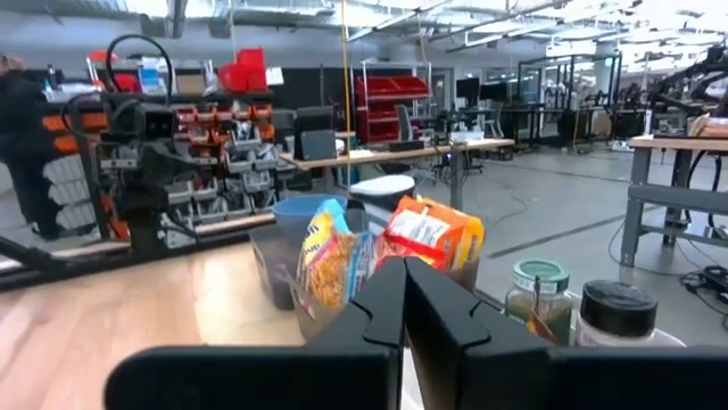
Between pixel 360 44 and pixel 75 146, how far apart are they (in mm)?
3981

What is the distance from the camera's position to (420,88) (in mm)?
5038

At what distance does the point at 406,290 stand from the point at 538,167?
5.71 metres

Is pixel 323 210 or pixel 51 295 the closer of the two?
pixel 323 210

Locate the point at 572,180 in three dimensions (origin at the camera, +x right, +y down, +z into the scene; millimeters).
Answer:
(2572, -321, 4554)

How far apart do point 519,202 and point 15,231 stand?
457.7 centimetres

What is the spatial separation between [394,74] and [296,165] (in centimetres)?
345.2

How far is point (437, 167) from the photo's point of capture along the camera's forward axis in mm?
4558

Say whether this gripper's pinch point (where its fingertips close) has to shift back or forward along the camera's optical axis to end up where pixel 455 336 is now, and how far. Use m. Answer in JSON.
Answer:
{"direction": "back", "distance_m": 0.048}

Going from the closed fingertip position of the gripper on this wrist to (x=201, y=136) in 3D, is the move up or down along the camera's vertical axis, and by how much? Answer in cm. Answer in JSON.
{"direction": "up", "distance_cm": 43.9}

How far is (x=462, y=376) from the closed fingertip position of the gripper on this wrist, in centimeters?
5.2

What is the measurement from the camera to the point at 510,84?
5.55 metres

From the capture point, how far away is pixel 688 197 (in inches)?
74.75

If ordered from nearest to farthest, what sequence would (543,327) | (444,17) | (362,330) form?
1. (362,330)
2. (543,327)
3. (444,17)

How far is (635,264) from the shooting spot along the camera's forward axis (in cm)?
240.7

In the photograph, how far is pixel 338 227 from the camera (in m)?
0.39

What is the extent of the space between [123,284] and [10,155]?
2.28 meters

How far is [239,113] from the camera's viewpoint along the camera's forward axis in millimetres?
2171

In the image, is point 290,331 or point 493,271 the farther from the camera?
point 493,271

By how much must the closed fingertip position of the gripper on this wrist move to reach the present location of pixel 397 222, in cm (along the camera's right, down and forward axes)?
(2.9, 0.2, 35.5)

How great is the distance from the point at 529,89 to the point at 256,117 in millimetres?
4948

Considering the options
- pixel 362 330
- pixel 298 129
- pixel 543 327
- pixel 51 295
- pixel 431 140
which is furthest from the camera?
pixel 431 140

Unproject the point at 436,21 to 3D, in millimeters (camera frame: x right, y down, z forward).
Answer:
(1016, -2673, 5292)

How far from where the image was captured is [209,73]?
2.21 meters

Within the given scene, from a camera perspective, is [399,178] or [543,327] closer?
[543,327]

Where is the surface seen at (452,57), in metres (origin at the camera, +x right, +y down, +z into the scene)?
(1.293, -2.228, 5.502)

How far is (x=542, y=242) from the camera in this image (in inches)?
110.89
